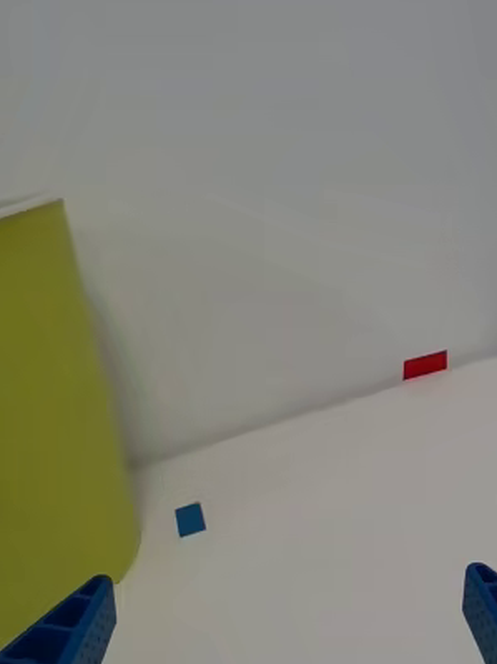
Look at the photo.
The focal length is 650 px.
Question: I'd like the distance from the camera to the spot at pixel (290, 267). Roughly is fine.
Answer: 53 centimeters

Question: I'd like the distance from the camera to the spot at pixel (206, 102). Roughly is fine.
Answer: 48 centimeters

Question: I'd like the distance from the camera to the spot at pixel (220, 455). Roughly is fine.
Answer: 53 centimeters

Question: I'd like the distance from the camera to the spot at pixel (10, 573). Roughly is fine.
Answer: 35 centimeters

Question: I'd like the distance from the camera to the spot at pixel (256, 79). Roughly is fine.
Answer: 48 centimeters

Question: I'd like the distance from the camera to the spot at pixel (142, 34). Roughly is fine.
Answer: 46 centimeters

